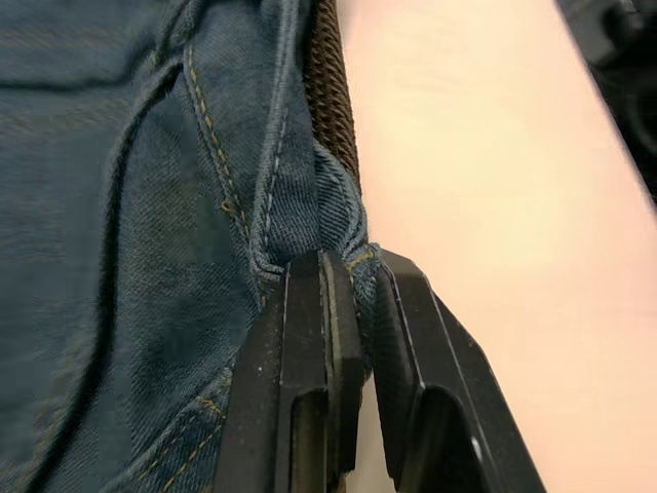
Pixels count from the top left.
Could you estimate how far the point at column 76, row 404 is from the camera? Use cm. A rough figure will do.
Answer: 10 centimetres
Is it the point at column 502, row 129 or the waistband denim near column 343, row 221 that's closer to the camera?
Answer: The waistband denim near column 343, row 221
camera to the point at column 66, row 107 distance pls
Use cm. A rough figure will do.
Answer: 16 centimetres
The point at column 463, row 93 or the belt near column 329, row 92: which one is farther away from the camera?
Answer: The point at column 463, row 93
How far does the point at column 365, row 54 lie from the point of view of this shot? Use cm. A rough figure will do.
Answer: 23 centimetres
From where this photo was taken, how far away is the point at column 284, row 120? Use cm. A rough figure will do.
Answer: 11 centimetres
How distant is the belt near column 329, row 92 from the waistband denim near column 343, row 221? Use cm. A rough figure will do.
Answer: 4 centimetres
